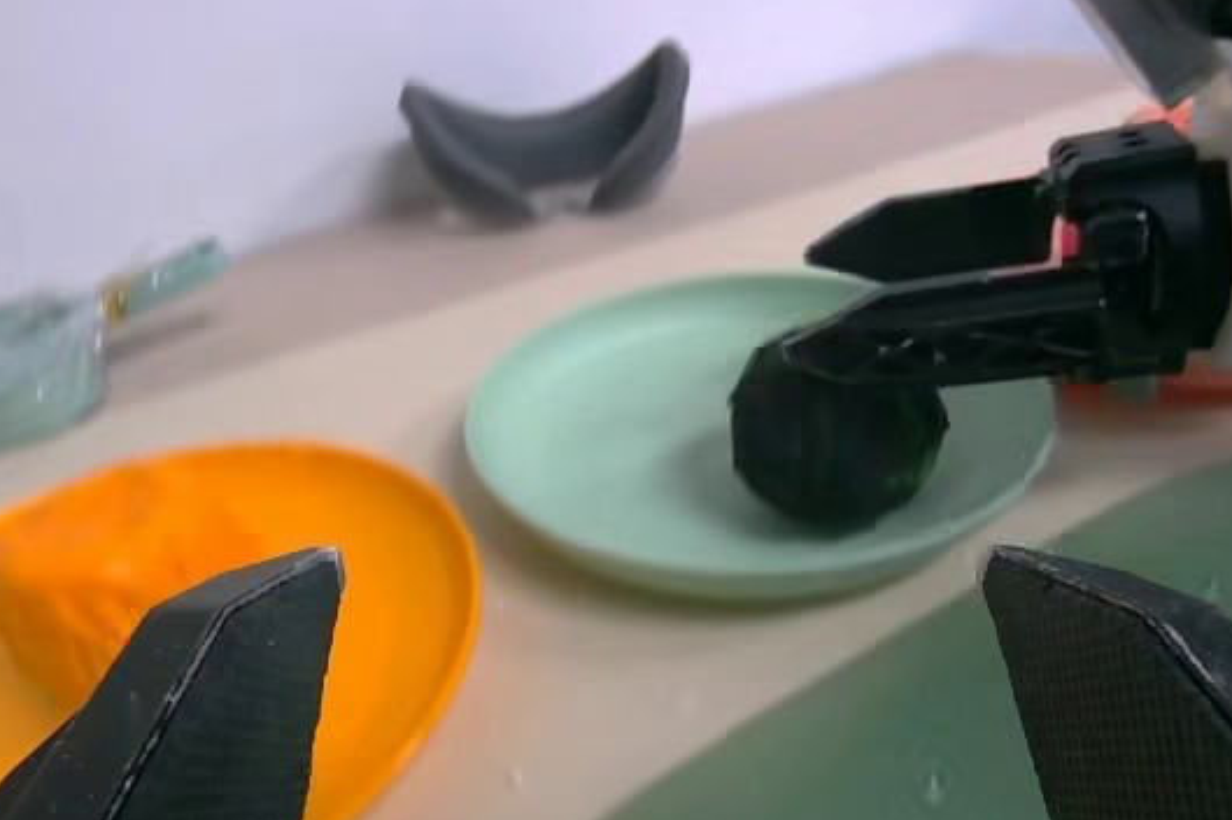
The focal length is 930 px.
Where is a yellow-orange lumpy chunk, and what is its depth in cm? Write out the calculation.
Position in the image: (129, 536)
Opposite edges: (6, 645), (202, 486)
Apparent span = √((202 − 6)² + (645 − 486)²) = 252 px
Actual span ≈ 6.2 cm
Depth = focal length × actual span ÷ apparent span = 930 × 6.2 ÷ 252 = 22.9 cm
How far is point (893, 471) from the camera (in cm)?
25.4
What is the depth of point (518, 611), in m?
0.263
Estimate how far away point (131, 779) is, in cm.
6.0
